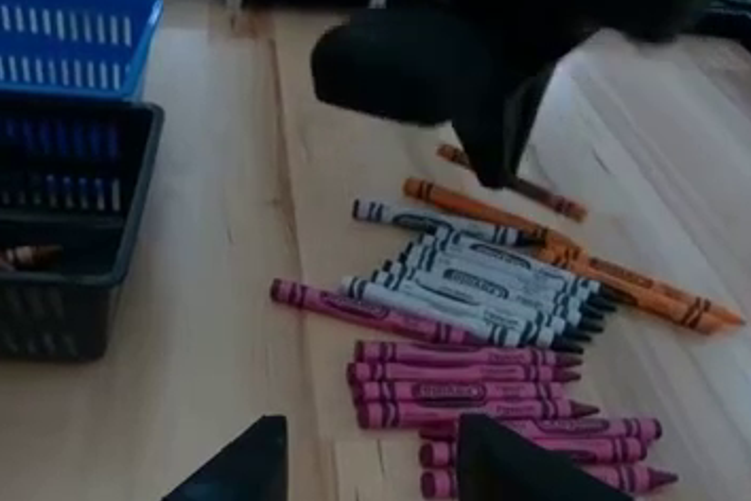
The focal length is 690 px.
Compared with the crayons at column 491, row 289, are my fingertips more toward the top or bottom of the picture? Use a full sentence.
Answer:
The fingertips are nearer the bottom of the picture than the crayons at column 491, row 289.
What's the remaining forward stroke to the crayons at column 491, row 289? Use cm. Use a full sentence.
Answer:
Looking down the gripper's axis, the fingertips are behind the crayons at column 491, row 289 by 18.6 cm.
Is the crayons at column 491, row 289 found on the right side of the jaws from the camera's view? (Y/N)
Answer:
Y
